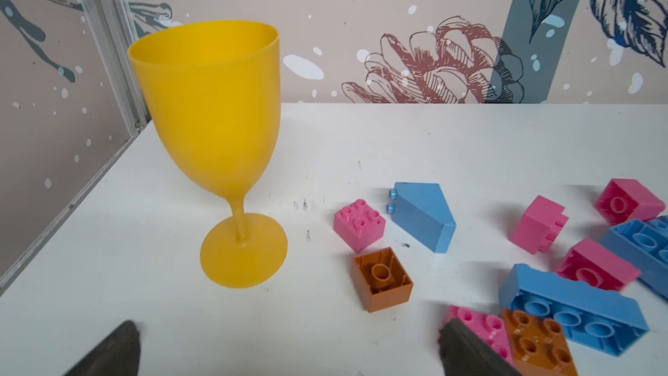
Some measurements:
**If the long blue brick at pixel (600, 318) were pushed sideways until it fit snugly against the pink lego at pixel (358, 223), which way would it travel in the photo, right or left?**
Left.

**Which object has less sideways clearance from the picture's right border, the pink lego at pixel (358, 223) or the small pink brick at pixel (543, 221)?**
The small pink brick.

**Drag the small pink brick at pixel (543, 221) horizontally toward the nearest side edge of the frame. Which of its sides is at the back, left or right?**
Left.

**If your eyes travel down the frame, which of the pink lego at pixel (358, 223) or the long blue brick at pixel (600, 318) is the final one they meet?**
The long blue brick.

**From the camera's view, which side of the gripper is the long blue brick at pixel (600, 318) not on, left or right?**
Left.

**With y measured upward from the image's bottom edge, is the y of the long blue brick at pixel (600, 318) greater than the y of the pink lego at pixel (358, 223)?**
No.

